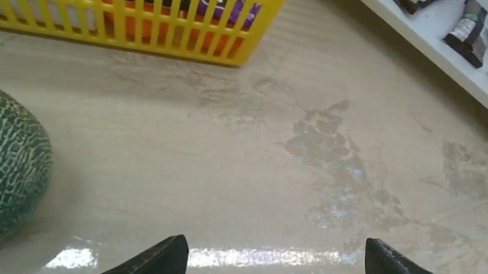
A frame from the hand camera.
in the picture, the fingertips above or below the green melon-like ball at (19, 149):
below
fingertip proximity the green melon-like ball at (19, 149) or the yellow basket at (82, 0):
the green melon-like ball
